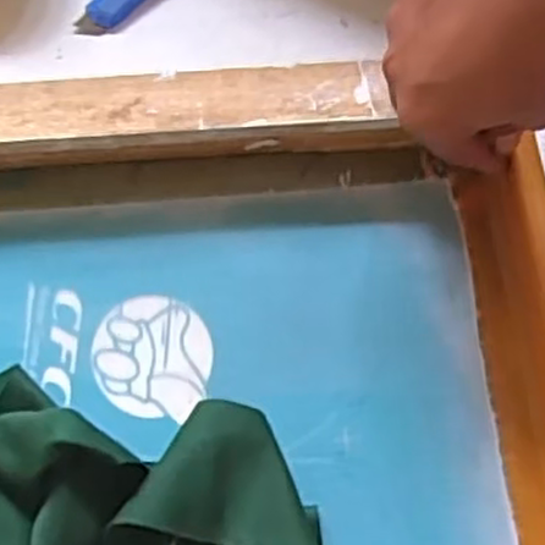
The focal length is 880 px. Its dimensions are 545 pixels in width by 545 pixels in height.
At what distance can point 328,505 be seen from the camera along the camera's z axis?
0.46 meters

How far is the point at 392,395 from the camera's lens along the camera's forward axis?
47.0cm

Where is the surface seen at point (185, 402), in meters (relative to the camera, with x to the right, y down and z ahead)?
(-0.046, 0.066, 0.461)

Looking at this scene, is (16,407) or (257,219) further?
(257,219)

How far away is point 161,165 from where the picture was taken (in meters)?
0.50

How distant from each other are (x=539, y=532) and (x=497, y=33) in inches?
9.74

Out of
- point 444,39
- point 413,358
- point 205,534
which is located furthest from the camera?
point 413,358

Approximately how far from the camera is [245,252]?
48.3 centimetres

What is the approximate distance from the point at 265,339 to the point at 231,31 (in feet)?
0.62

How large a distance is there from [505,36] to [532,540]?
0.25m

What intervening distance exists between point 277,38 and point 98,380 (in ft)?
0.76

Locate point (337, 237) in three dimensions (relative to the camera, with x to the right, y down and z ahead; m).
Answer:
(0.035, -0.020, 0.490)

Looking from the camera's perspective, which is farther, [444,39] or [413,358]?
[413,358]

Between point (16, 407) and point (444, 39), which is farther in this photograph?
point (16, 407)

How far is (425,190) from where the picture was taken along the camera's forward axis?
0.50 m

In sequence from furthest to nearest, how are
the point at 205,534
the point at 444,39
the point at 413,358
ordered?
the point at 413,358 > the point at 205,534 > the point at 444,39

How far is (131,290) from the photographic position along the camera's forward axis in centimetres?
47.3

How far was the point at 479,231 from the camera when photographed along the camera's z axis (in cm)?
49.6

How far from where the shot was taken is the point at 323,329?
476 millimetres

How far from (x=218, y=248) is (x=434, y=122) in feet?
0.46

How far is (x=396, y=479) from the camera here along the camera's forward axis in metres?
0.46

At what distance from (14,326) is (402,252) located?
0.695 feet

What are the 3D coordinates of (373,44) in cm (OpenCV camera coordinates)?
(6.1, -13.8, 52.9)
